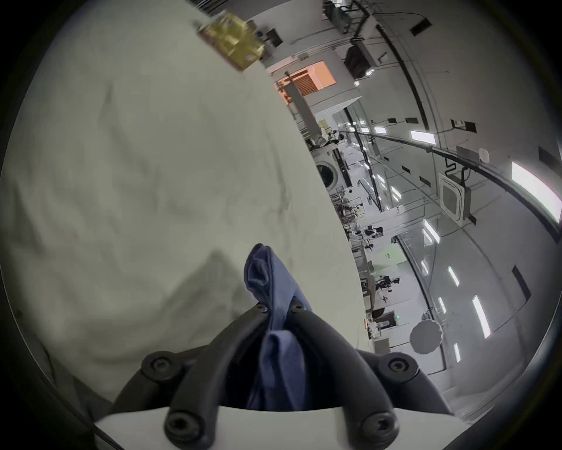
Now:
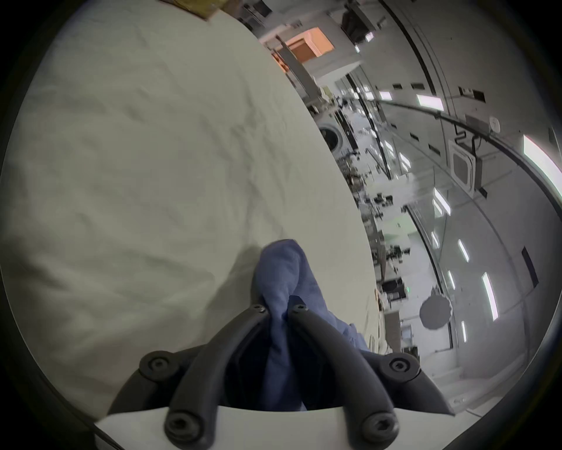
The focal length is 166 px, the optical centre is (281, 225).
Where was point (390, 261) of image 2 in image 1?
[380, 290]
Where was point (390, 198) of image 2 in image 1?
[380, 229]
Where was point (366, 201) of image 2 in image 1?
[356, 232]
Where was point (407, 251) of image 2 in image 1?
[397, 281]
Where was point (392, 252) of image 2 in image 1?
[381, 282]
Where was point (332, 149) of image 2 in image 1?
[327, 185]
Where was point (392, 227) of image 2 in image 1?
[382, 258]
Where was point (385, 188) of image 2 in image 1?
[376, 219]
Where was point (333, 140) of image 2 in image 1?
[328, 177]
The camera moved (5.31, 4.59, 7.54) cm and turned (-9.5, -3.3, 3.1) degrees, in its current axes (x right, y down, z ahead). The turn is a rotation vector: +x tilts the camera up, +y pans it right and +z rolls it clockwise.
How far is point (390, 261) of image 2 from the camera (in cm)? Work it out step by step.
In image 1: (380, 290)
Lens distortion: too large to triangulate
Depth ≈ 410.9 cm
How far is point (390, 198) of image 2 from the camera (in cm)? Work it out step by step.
In image 1: (380, 229)
Lens distortion: too large to triangulate
Depth ≈ 455.3 cm
